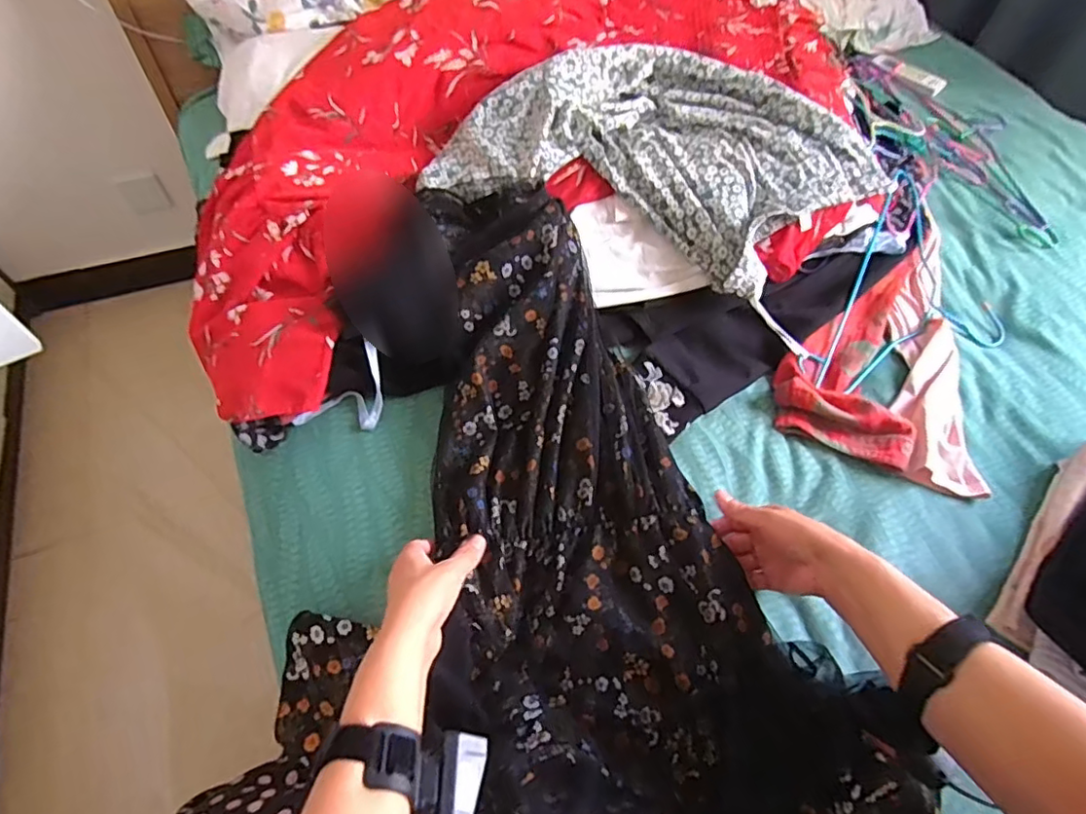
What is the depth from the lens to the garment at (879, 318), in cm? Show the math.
Opposite edges: (934, 227), (934, 490)
Real size across the line of sight ≈ 31.9 cm
Apparent size = 490 - 227 = 263 px
Focal length ≈ 580 px
Distance from the camera = focal length · real size / apparent size = 580 · 31.9 / 263 = 70.3 cm
